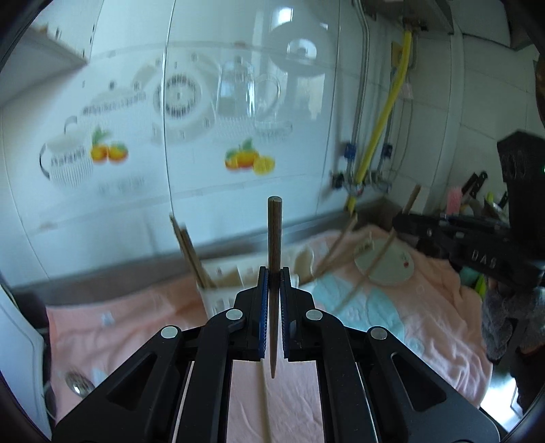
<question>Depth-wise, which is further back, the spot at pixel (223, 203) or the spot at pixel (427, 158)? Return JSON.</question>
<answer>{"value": "spot at pixel (427, 158)"}</answer>
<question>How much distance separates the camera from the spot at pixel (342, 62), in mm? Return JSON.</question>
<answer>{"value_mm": 344}</answer>
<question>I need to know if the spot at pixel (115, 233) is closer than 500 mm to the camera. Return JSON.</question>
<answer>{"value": true}</answer>
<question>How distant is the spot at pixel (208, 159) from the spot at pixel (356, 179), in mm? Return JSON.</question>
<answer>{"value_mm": 391}</answer>
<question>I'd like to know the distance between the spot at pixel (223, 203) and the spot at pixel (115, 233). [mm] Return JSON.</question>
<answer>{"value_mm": 211}</answer>
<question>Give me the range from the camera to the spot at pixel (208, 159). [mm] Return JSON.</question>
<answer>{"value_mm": 324}</answer>
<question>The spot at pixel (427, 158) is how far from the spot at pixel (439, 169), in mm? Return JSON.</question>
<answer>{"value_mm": 55}</answer>
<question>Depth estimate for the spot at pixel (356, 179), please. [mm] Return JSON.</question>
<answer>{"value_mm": 533}</answer>
